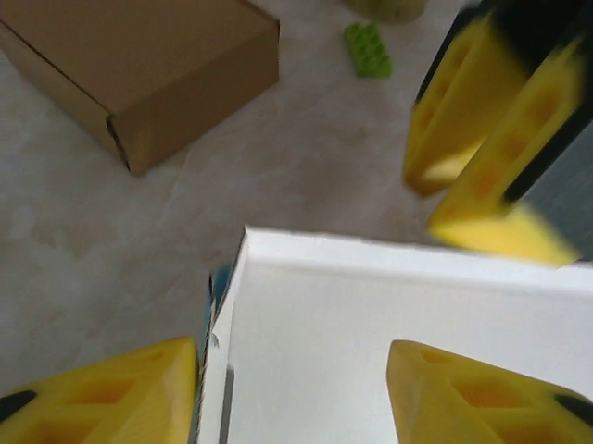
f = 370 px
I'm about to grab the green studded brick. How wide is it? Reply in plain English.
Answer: roughly 32 millimetres
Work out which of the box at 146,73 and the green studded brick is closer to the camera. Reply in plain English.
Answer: The box is nearer the lens.
